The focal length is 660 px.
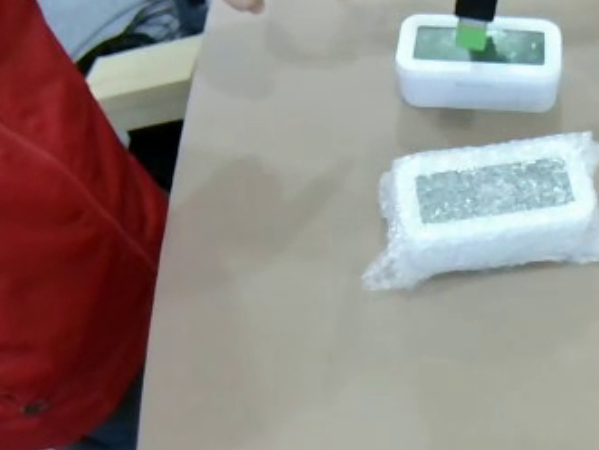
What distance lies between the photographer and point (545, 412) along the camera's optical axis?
41.2 cm

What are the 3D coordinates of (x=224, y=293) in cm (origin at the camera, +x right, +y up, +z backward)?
(-6.0, -5.3, -51.8)

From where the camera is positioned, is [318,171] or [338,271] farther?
[318,171]

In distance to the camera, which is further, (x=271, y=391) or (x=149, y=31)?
(x=149, y=31)

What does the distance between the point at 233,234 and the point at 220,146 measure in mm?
96

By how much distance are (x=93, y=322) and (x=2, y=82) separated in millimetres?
228

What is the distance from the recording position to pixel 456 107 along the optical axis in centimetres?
55.6

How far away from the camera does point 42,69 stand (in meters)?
0.54

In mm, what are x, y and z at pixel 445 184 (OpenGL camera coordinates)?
(102, 30, -455)

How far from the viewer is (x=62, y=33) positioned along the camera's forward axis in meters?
2.29

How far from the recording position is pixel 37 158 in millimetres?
501

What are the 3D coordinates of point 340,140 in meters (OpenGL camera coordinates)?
(0.034, 0.073, -0.566)

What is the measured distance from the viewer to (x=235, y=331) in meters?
0.50

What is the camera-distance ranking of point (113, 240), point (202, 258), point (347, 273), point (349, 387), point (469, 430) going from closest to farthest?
point (469, 430), point (349, 387), point (347, 273), point (202, 258), point (113, 240)

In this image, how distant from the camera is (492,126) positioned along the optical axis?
1.766 ft

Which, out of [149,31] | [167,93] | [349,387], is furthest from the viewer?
[149,31]

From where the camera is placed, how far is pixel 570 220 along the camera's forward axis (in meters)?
0.42

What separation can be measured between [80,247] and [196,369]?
15.4 cm

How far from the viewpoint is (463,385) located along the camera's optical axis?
43.6cm

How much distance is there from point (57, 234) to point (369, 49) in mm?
327

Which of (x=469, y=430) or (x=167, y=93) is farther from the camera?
(x=167, y=93)

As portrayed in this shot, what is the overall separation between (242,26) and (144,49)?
116.5cm

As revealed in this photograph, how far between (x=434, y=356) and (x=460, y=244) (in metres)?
0.08
